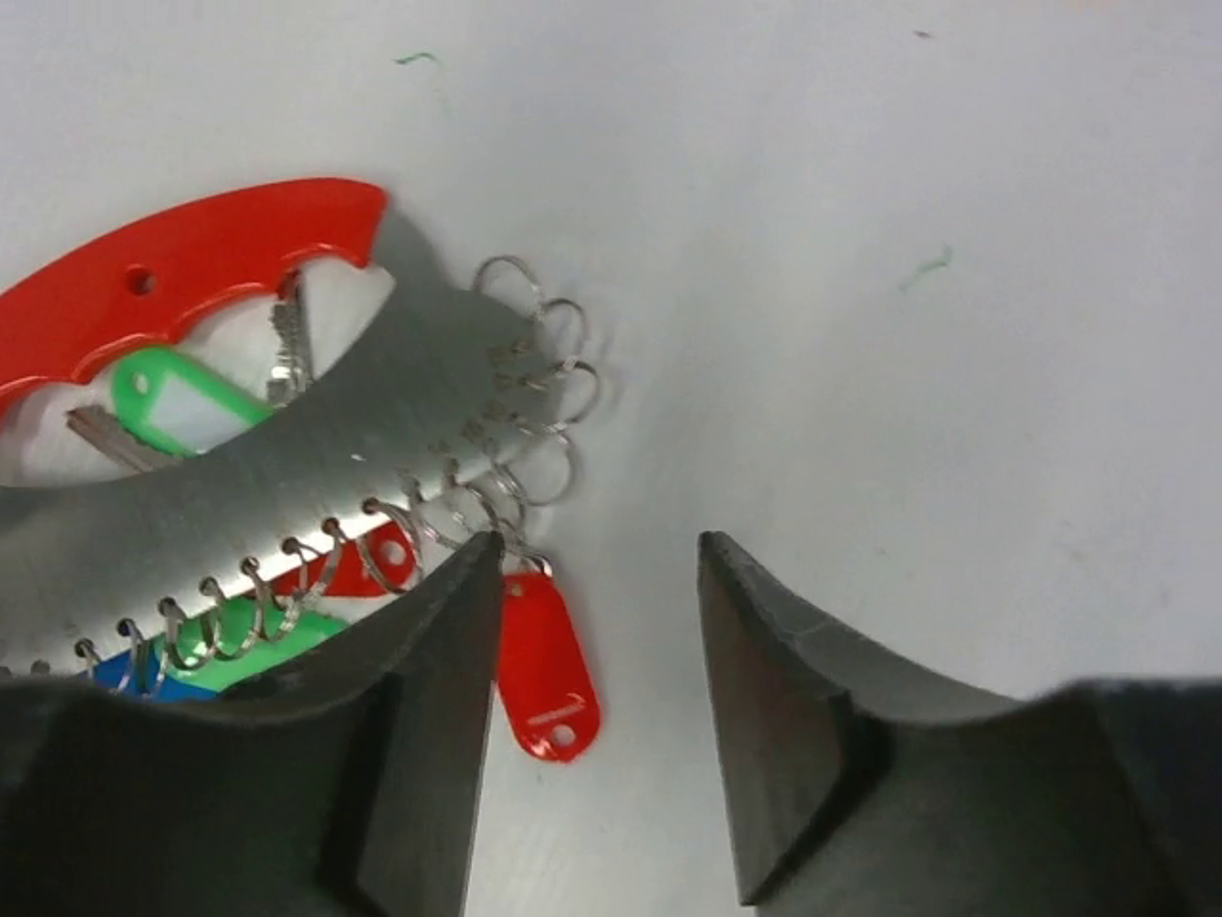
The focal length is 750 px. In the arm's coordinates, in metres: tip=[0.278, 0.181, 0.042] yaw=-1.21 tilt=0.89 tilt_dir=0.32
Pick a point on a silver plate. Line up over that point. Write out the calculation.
Silver plate: pixel (90, 553)
Spot straight below the gripper: (596, 530)
Offset right in the image ≈ -0.114 m
Offset up in the image ≈ -0.004 m
Image right, in the arm's axes = (cos(yaw), sin(yaw)) = (cos(-1.21), sin(-1.21)) = (0.353, -0.936)
Image up, in the arm's axes = (-sin(yaw), cos(yaw)) = (0.936, 0.353)
Move = offset right × image right + offset up × image up = -0.114 × (0.353, -0.936) + (-0.004) × (0.936, 0.353) = (-0.044, 0.105) m
Goal = tip + move = (0.278, 0.181) + (-0.044, 0.105) = (0.234, 0.286) m
Length of the move = √((-0.044)² + 0.105²) = 0.114 m
Lined up already (within 0.02 m)? 0.114 ≥ 0.02, so no
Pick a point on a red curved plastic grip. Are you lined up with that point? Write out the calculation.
Red curved plastic grip: pixel (134, 287)
Spot straight below the gripper: (596, 530)
Offset right in the image ≈ -0.107 m
Offset up in the image ≈ 0.056 m
Image right, in the arm's axes = (cos(yaw), sin(yaw)) = (cos(-1.21), sin(-1.21)) = (0.353, -0.936)
Image up, in the arm's axes = (-sin(yaw), cos(yaw)) = (0.936, 0.353)
Move = offset right × image right + offset up × image up = -0.107 × (0.353, -0.936) + 0.056 × (0.936, 0.353) = (0.015, 0.120) m
Goal = tip + move = (0.278, 0.181) + (0.015, 0.120) = (0.293, 0.301) m
Length of the move = √(0.015² + 0.120²) = 0.121 m
Lined up (within 0.02 m)? 0.121 ≥ 0.02, so no
